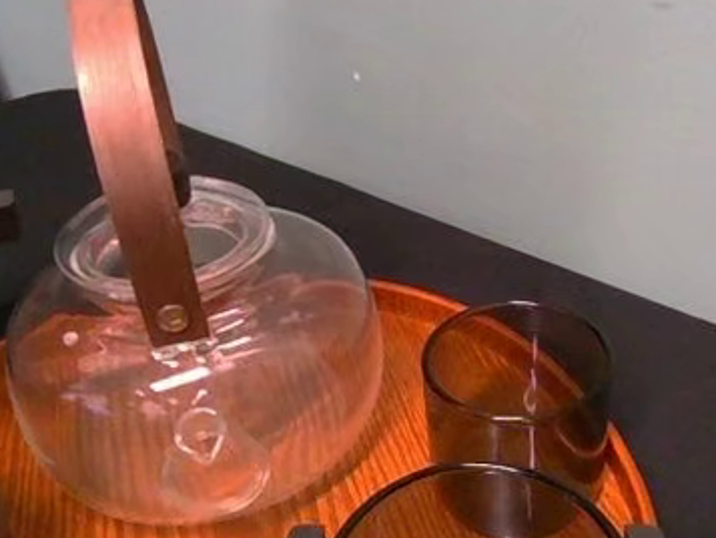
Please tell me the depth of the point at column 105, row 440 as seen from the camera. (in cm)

Depth: 26.7 cm.

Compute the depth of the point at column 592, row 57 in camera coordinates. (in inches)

Approximately 14.8 in.

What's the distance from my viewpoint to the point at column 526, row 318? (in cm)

The camera is 29.1 cm from the point at column 526, row 318.

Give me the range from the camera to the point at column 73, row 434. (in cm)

Roughly 27.3 cm.

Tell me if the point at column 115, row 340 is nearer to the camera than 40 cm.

Yes

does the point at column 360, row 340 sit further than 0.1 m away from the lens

Yes

